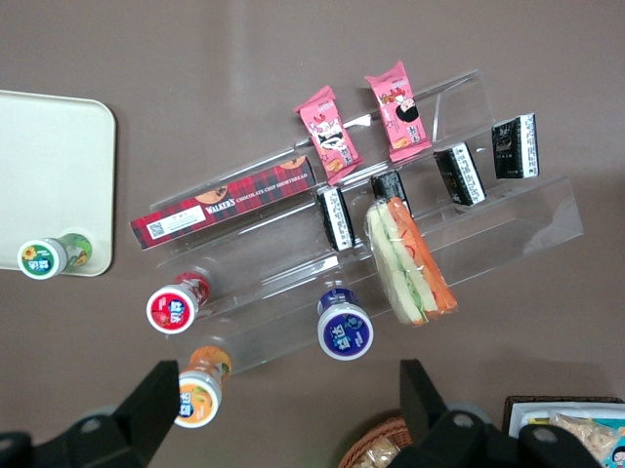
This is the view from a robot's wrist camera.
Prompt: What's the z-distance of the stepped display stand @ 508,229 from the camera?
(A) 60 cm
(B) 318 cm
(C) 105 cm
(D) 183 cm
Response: (A)

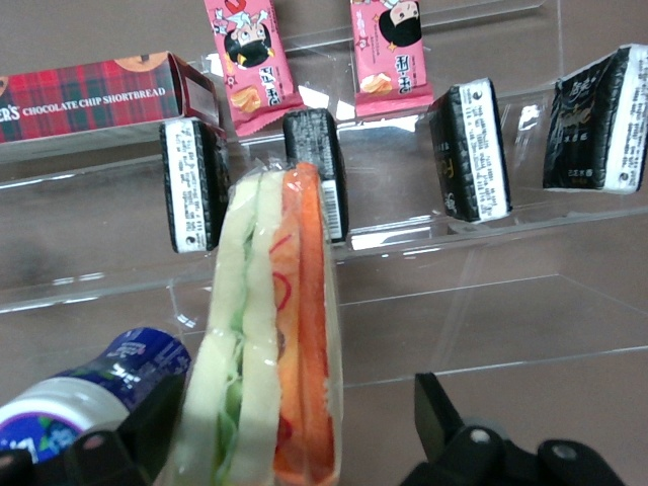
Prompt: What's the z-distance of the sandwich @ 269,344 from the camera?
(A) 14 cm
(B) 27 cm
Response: (A)

